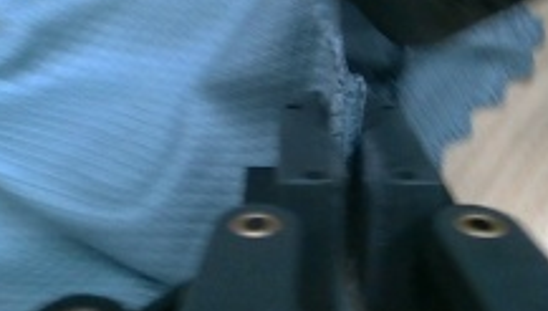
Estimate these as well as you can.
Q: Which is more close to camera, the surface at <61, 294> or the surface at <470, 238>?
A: the surface at <470, 238>
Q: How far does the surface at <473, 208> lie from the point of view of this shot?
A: roughly 0.073 metres
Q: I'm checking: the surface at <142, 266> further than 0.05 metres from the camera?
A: yes
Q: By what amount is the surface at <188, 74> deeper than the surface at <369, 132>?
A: roughly 0.040 metres
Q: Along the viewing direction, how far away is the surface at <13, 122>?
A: roughly 0.117 metres
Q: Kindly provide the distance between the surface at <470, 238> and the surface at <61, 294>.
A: roughly 0.075 metres
